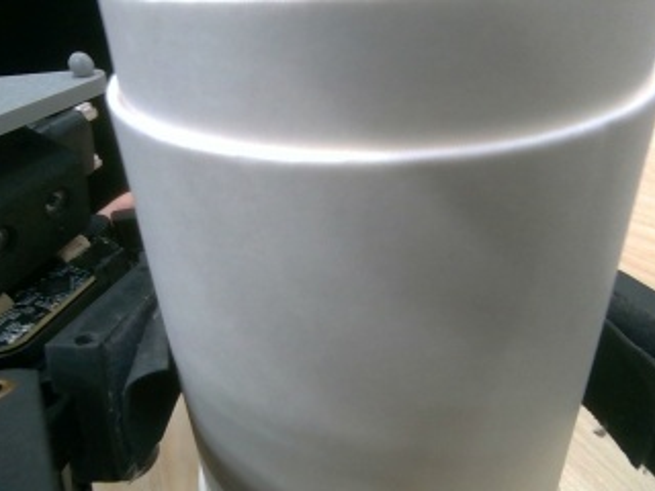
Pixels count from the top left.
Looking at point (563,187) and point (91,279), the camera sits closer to point (563,187).
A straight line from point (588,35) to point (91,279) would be 14 cm long.
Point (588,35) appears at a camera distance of 4 cm.
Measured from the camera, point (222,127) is 4 cm away.
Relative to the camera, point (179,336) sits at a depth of 6 cm.
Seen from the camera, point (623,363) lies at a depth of 7 cm.
